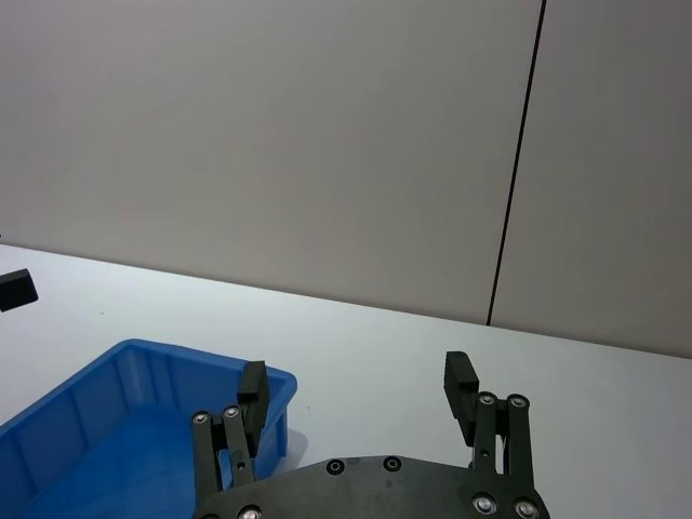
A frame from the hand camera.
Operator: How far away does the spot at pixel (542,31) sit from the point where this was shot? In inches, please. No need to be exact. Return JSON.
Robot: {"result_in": 17}
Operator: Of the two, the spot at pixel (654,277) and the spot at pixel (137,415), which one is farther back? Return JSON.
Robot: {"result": "spot at pixel (654,277)"}
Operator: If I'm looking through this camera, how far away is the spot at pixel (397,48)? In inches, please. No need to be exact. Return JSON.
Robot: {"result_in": 19}
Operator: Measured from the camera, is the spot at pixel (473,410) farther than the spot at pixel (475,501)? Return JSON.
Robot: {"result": true}
